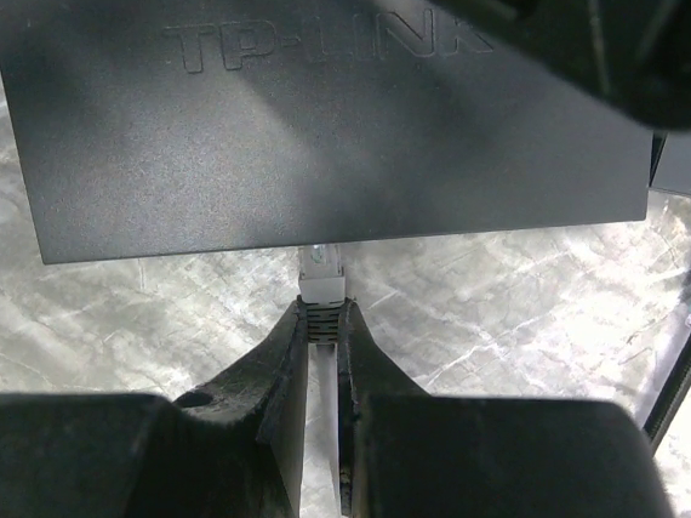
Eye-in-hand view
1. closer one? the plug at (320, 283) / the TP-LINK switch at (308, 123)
TP-LINK switch
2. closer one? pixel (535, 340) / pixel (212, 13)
pixel (212, 13)
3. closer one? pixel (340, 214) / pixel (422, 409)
pixel (422, 409)
